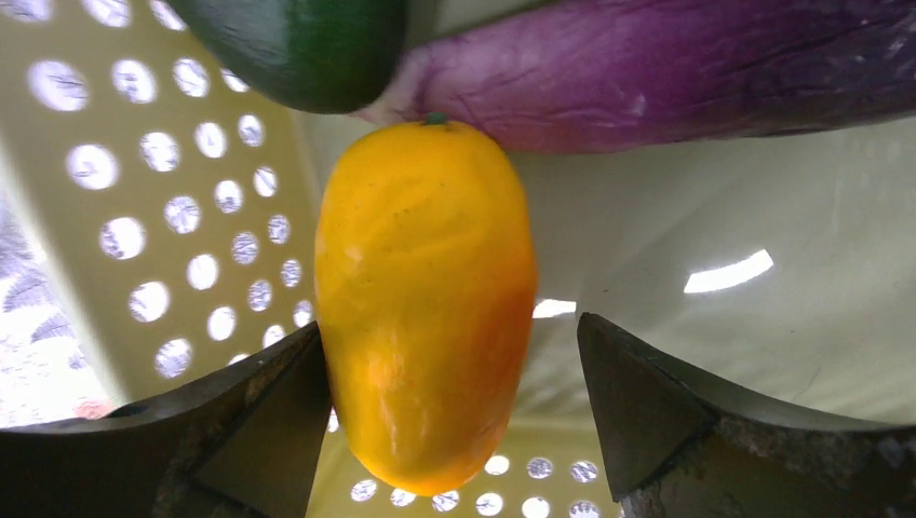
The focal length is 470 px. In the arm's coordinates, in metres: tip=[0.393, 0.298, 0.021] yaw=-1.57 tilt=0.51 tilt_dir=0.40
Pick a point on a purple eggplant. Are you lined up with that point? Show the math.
Purple eggplant: pixel (590, 76)
Going straight down, the gripper lands at: (459, 321)
Gap right in the picture: about 0.032 m
Gap up in the picture: about 0.073 m
Picture right, in the arm's axes = (cos(yaw), sin(yaw)) = (cos(-1.57), sin(-1.57)) = (0.001, -1.000)
Picture up, in the arm's axes = (-sin(yaw), cos(yaw)) = (1.000, 0.001)
Move = gap right * picture right + gap up * picture up = 0.032 * (0.001, -1.000) + 0.073 * (1.000, 0.001) = (0.073, -0.032) m
New position = tip + move = (0.393, 0.298) + (0.073, -0.032) = (0.466, 0.266) m
Length of the move = sqrt(0.073^2 + (-0.032)^2) = 0.080 m
Lined up (within 0.02 m)? 0.080 >= 0.02, so no
